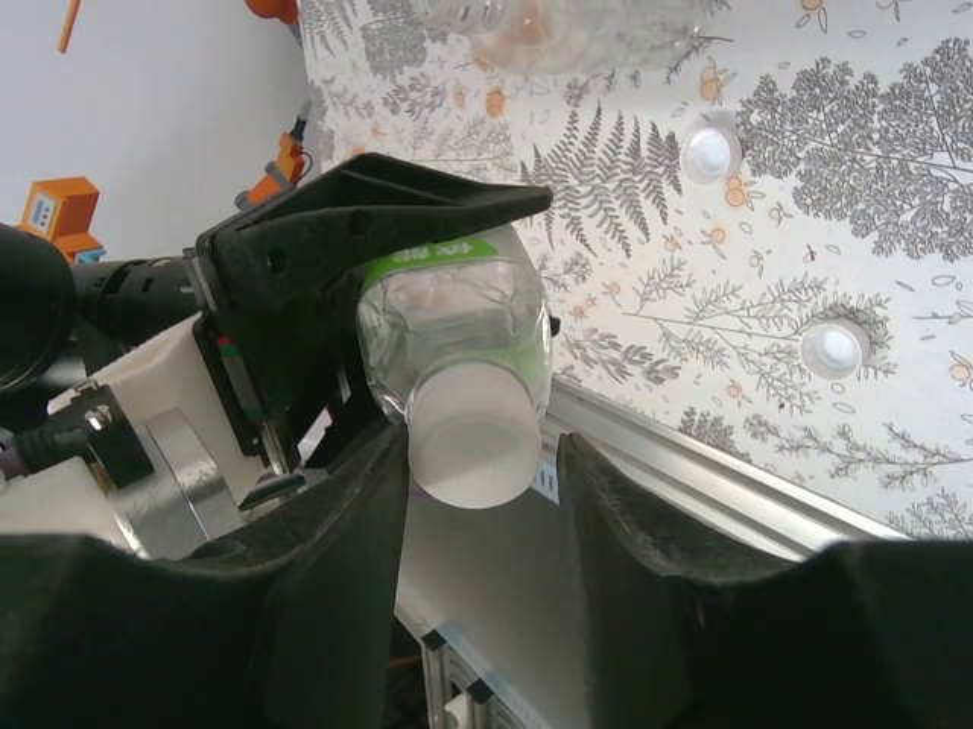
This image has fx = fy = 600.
(1) What is the Euclidean distance from the gripper fingertips to the whitish bottle cap at pixel (475, 429)? (in centimetres) Number only.
Solution: 1.6
